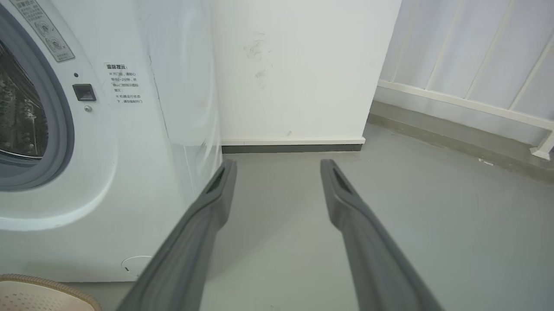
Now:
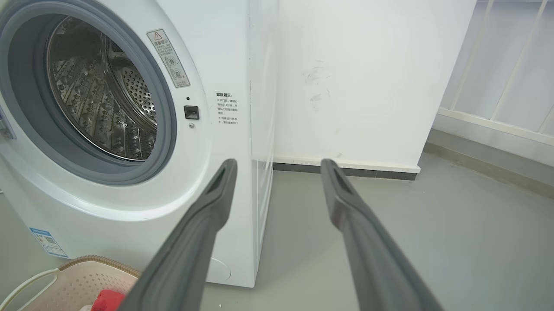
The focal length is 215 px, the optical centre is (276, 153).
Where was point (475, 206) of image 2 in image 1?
[413, 169]
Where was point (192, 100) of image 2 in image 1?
[81, 77]
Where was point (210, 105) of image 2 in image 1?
[103, 81]
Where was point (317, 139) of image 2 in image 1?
[265, 117]
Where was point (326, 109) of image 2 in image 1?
[272, 86]
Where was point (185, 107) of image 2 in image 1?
[75, 86]
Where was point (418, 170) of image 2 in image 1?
[363, 141]
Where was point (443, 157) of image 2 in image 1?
[386, 127]
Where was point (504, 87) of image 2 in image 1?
[437, 58]
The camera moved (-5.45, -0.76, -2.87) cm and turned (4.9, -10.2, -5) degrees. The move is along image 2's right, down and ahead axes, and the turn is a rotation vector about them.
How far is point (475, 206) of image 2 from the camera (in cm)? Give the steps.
In image 1: (413, 169)
Lens distortion: too large to triangulate
Depth by eye ~ 87.8 cm
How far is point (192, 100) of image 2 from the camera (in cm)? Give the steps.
In image 1: (81, 77)
Lens distortion: too large to triangulate
Depth by eye ~ 33.5 cm
